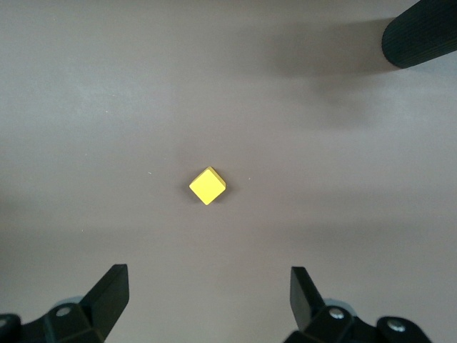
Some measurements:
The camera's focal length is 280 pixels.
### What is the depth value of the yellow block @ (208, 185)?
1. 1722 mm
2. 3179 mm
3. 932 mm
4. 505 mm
4

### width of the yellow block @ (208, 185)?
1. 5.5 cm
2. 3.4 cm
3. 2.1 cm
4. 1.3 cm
1

